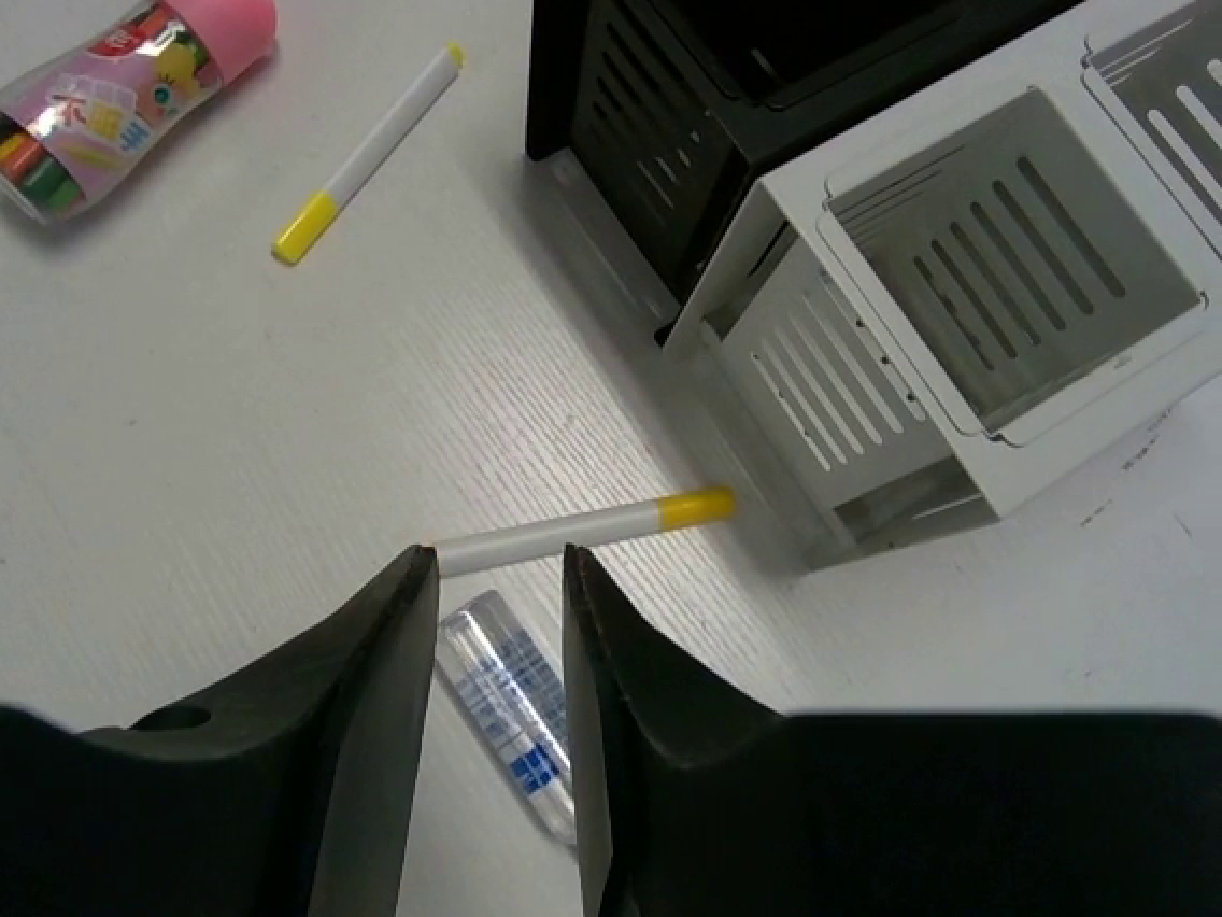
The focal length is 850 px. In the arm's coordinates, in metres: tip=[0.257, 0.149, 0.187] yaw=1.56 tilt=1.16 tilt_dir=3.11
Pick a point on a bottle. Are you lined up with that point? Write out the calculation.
Bottle: pixel (76, 121)
Where the gripper would land if it went straight down: (492, 640)
Offset right in the picture ≈ -0.162 m
Offset up in the picture ≈ 0.188 m
Picture right, in the arm's axes = (cos(yaw), sin(yaw)) = (cos(1.56), sin(1.56)) = (0.011, 1.000)
Picture up, in the arm's axes = (-sin(yaw), cos(yaw)) = (-1.000, 0.011)
Move = offset right × picture right + offset up × picture up = -0.162 × (0.011, 1.000) + 0.188 × (-1.000, 0.011) = (-0.190, -0.160) m
New position = tip + move = (0.257, 0.149) + (-0.190, -0.160) = (0.067, -0.011) m
Length of the move = √((-0.190)² + (-0.160)²) = 0.248 m
Lined up (within 0.02 m)? 0.248 ≥ 0.02, so no
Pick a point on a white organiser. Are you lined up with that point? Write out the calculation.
White organiser: pixel (956, 298)
Where the gripper would land if it went straight down: (492, 640)
Offset right in the picture ≈ 0.165 m
Offset up in the picture ≈ 0.119 m
Picture right, in the arm's axes = (cos(yaw), sin(yaw)) = (cos(1.56), sin(1.56)) = (0.011, 1.000)
Picture up, in the arm's axes = (-sin(yaw), cos(yaw)) = (-1.000, 0.011)
Move = offset right × picture right + offset up × picture up = 0.165 × (0.011, 1.000) + 0.119 × (-1.000, 0.011) = (-0.117, 0.166) m
New position = tip + move = (0.257, 0.149) + (-0.117, 0.166) = (0.140, 0.315) m
Length of the move = √((-0.117)² + 0.166²) = 0.203 m
Lined up (within 0.02 m)? 0.203 ≥ 0.02, so no
